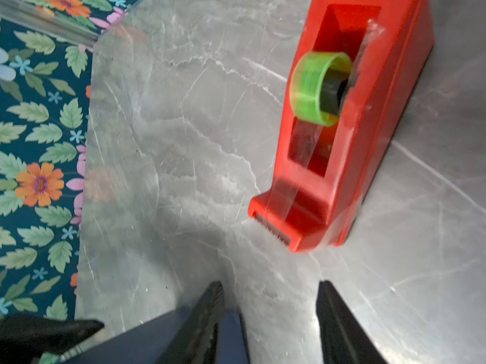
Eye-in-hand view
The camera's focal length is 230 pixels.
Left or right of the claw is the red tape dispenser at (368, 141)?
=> Right for the red tape dispenser at (368, 141).
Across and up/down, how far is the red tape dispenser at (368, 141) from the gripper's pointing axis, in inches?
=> Move 2.3 in to the right and 1.5 in up.
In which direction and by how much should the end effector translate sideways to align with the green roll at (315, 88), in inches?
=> That's 1.0 in to the right.
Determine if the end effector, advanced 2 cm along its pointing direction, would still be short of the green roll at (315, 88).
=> yep
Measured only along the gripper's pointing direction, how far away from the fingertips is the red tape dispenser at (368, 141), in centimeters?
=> 6.1 cm ahead.
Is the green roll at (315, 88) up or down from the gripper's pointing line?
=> In the end effector's frame, the vertical direction toward the green roll at (315, 88) is up.
